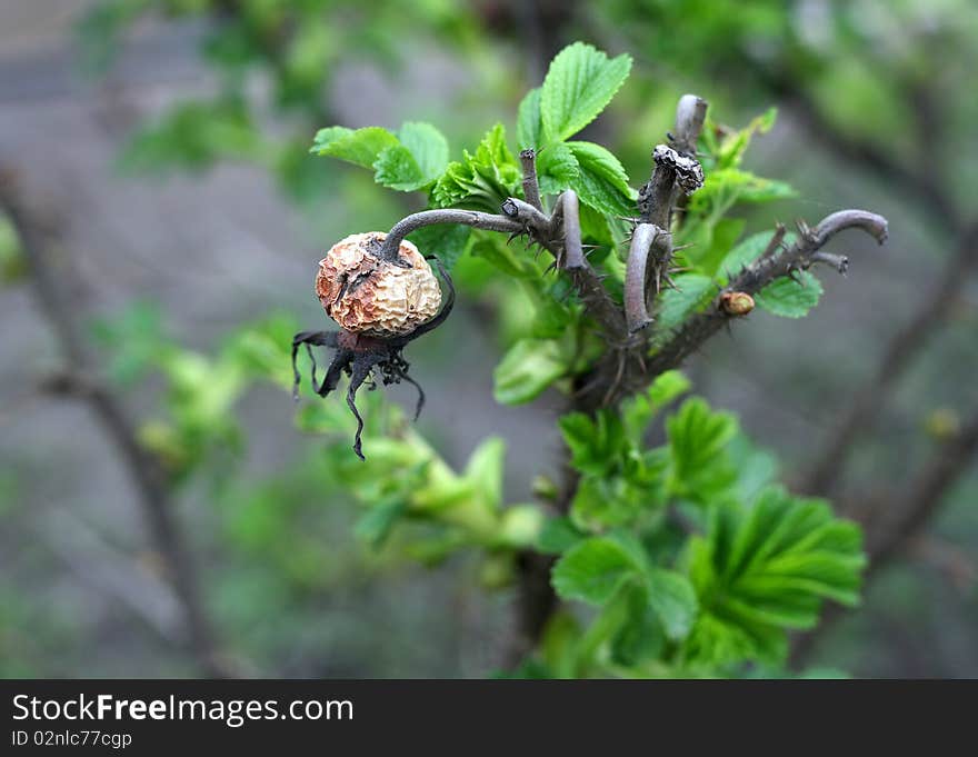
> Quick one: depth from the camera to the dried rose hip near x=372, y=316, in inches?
Maybe 8.6 inches.
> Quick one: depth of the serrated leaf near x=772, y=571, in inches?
Maybe 11.2 inches.
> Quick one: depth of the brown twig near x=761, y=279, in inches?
Maybe 9.2 inches.
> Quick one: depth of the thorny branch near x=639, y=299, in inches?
Maybe 8.5 inches.
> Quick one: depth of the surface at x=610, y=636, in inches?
Maybe 11.4 inches.
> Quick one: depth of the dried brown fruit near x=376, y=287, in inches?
Maybe 8.6 inches.
